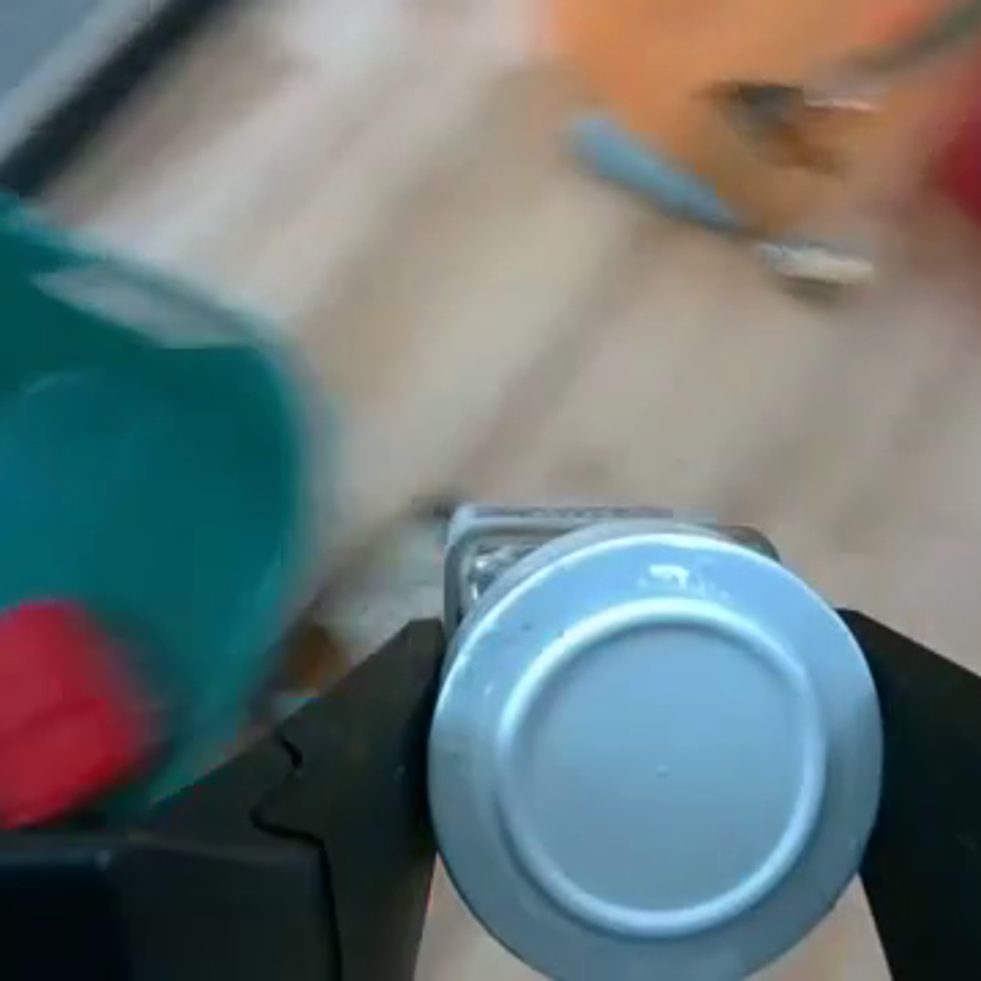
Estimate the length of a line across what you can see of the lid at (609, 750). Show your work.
Actual size ~ 4.3 cm
Edges: (431, 750), (878, 750)
Size in the image = 878 - 431 = 447 px
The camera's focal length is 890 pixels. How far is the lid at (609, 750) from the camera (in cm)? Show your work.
Distance from the camera = focal length * actual size / size in the image = 890 * 4.3 / 447 = 8.6 cm
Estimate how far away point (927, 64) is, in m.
0.475
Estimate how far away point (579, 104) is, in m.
0.450
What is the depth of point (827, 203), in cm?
45.3
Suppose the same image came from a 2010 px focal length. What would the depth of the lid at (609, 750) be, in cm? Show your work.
Distance from the camera = focal length * actual size / size in the image = 2010 * 4.3 / 447 = 19.3 cm
